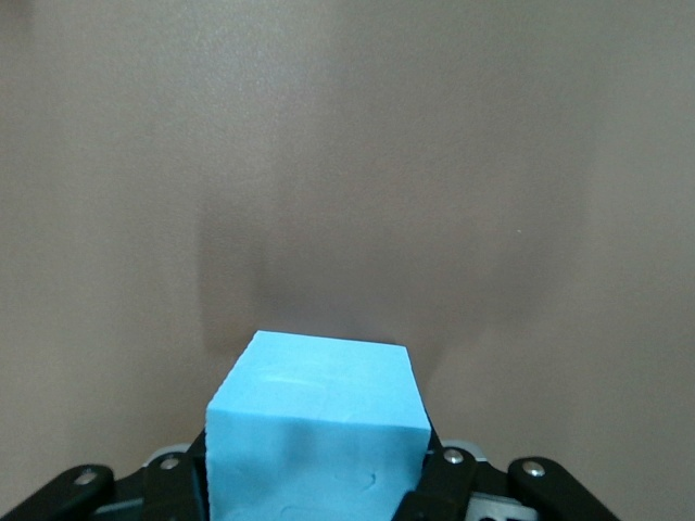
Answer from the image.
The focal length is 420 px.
Prompt: From the camera, how far is the point at column 545, row 309?
1. 171 millimeters
2. 109 millimeters
Response: 1

Prompt: Quick one: depth of the point at column 55, row 322?
1. 80 millimeters
2. 164 millimeters
3. 338 millimeters
Response: 2

Prompt: Along the viewing direction, how far away is the point at column 131, row 251?
1. 161 millimeters
2. 349 millimeters
Response: 1

Prompt: Find the distance between the point at column 438, row 56 and the camera.
1. 76 millimeters
2. 38 millimeters
3. 19 millimeters
4. 151 millimeters
Response: 4

Prompt: Give me the difference in range between the point at column 589, row 464 and the point at column 468, row 24, the first being farther.
1. 38 millimeters
2. 21 millimeters
Response: 1

